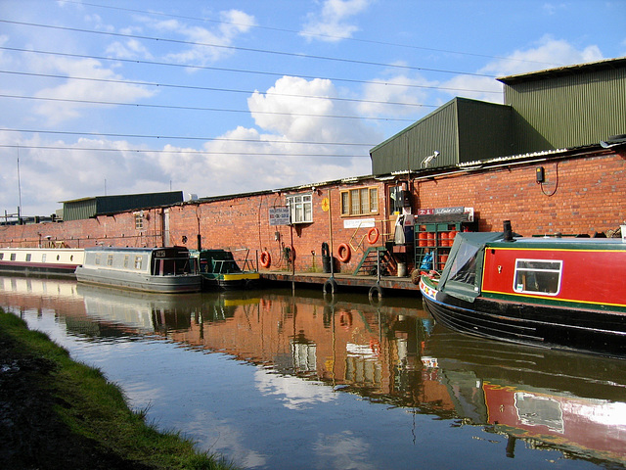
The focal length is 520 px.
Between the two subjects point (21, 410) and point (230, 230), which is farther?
point (230, 230)

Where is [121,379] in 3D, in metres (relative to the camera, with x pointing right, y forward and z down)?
(-2.96, 8.05, 2.23)

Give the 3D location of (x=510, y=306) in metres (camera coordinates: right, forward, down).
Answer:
(3.50, 9.23, 1.28)

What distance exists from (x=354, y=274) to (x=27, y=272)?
82.8 ft

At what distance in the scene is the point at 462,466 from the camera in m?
4.86

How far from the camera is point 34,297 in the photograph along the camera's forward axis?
20406 mm

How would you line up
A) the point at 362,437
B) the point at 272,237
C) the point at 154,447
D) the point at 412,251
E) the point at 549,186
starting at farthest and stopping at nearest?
the point at 272,237 → the point at 412,251 → the point at 549,186 → the point at 362,437 → the point at 154,447

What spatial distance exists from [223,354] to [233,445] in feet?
14.3

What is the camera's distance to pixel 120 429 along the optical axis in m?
5.06

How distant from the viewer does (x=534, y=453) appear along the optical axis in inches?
203

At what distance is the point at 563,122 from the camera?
857 inches

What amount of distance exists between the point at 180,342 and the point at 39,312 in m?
7.28

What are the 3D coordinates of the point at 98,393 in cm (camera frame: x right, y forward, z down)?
(-260, 630, 191)

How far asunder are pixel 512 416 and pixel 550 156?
966cm

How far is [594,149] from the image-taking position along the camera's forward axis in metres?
13.0

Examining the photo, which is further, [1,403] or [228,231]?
[228,231]

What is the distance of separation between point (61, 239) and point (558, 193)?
3723cm

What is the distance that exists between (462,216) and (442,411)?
9.73 meters

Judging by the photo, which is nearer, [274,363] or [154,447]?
[154,447]

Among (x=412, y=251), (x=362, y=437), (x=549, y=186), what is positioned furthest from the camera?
(x=412, y=251)

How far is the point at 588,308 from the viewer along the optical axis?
27.3 ft

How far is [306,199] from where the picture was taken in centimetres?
2170

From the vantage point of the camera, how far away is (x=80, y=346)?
35.1 feet
